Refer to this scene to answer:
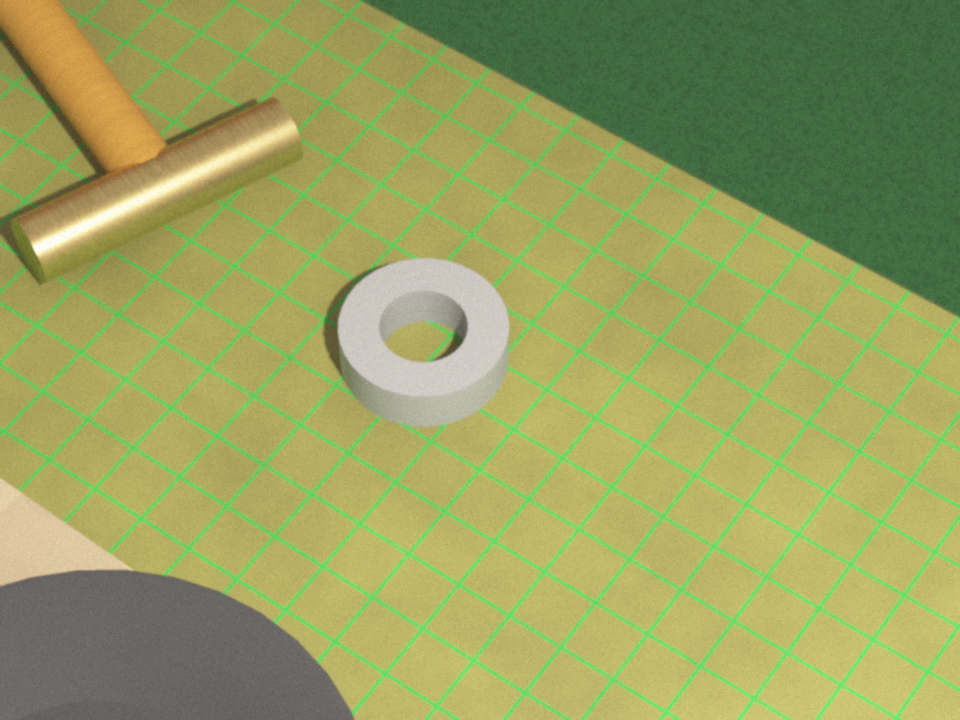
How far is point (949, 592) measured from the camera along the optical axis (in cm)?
87.5

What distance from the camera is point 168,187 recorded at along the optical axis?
3.109ft

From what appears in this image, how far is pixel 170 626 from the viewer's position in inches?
33.40

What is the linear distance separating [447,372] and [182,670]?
0.144 m

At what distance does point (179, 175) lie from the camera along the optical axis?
0.949m

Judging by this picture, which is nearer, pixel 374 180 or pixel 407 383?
pixel 407 383

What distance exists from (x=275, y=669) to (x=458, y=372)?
132 millimetres

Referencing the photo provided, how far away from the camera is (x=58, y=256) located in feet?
3.066

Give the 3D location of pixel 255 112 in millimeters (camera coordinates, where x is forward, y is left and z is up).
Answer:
(965, 85, 94)

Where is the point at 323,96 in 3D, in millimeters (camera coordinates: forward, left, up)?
(1005, 62, 104)

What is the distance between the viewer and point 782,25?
1.856m

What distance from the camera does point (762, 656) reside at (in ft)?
2.823

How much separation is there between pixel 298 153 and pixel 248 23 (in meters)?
0.084

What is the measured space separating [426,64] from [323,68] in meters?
0.041

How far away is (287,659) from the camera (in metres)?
0.837

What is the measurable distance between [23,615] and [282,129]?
0.724 feet

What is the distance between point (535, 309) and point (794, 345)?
9.6 centimetres

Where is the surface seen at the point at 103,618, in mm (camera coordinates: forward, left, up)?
(850, 125, -86)

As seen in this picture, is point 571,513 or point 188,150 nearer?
point 571,513

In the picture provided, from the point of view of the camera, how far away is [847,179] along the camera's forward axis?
177.2 centimetres
